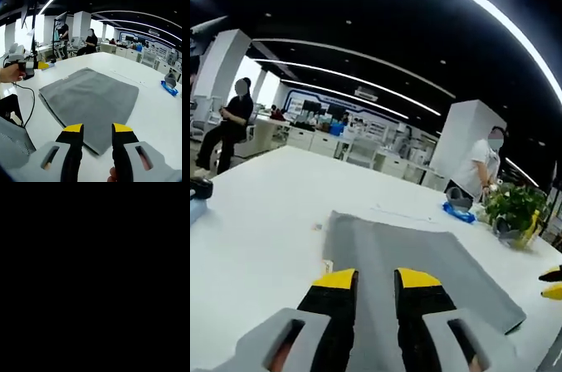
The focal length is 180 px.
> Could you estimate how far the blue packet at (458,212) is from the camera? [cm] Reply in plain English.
I'd estimate 76.3 cm.
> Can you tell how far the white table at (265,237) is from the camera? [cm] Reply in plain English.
It's roughly 24.3 cm from the lens.
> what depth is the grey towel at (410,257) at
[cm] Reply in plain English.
It's about 33.9 cm away.
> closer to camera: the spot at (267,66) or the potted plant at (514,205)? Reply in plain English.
The potted plant at (514,205) is in front.
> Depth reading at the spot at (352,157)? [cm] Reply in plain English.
275.2 cm from the camera.
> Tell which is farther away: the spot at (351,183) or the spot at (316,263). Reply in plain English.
Farther: the spot at (351,183)
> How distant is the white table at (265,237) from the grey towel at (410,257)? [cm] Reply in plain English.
Roughly 28.1 cm.
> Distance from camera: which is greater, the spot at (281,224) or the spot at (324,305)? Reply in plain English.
The spot at (281,224) is the more distant one.
